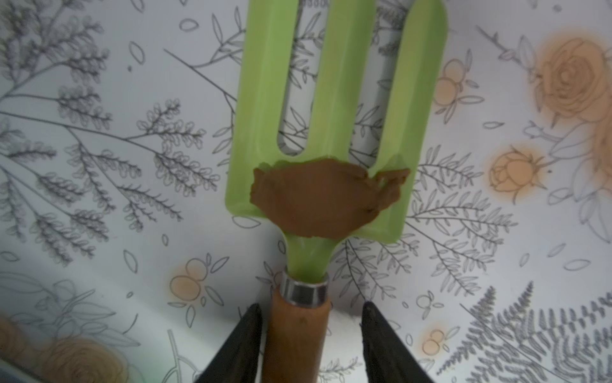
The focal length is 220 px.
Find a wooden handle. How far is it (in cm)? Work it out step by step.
Pixel: (295, 341)
Edge pixels: (266, 335), (324, 344)
Apparent size = sqrt((324 - 266)^2 + (344 - 335)^2) = 59 px
Physical size ≈ 2.2 cm
Depth = focal length * physical size / apparent size = 220 * 2.2 / 59 = 8.2 cm
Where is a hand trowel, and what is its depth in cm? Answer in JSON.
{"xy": [334, 100], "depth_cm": 7.3}
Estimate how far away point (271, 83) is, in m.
0.07
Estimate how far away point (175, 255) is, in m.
0.09
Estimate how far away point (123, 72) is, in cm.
7.6
